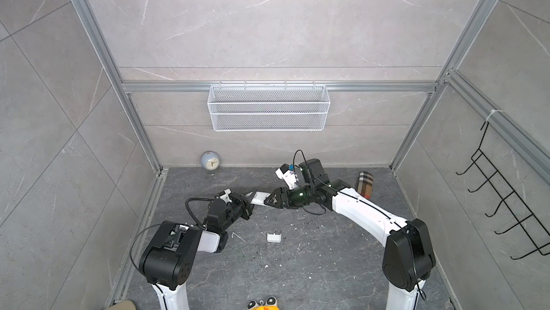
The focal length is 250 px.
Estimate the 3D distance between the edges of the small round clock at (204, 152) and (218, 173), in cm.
11.9
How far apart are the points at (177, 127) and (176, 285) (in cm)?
77.1
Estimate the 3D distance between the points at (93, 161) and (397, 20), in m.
1.08
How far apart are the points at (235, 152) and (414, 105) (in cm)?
79.6
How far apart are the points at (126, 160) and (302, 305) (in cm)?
87.6
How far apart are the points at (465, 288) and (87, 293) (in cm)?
125.7
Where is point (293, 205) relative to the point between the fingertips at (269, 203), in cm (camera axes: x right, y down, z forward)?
7.6, 0.3, -6.9
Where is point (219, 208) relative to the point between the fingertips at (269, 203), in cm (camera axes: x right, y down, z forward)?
-15.5, 1.1, -10.5
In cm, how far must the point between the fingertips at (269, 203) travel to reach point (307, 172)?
19.5
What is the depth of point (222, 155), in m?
1.21
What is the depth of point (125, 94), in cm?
94.1
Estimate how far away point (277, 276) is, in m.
0.89
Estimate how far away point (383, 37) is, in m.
0.82
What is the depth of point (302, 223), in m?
1.03
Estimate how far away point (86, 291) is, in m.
0.79
